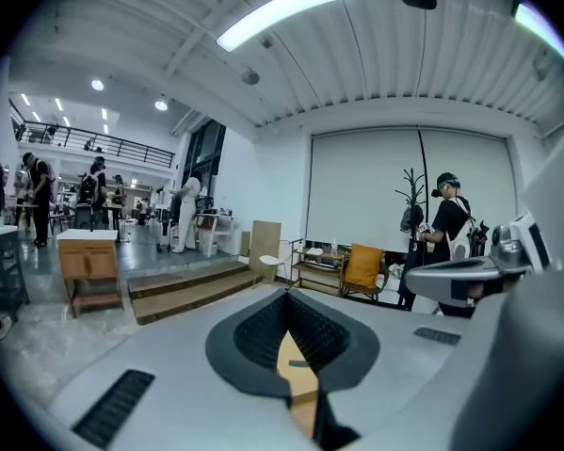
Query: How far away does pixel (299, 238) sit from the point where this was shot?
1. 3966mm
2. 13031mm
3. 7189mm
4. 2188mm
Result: 4
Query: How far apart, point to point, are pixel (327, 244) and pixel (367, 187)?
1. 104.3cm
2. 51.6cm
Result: 1
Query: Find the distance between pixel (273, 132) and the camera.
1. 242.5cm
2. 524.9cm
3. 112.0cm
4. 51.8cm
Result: 1
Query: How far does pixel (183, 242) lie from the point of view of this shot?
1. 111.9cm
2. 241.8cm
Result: 2
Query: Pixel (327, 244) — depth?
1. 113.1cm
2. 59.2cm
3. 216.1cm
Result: 3
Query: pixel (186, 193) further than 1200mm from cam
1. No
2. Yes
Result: 2
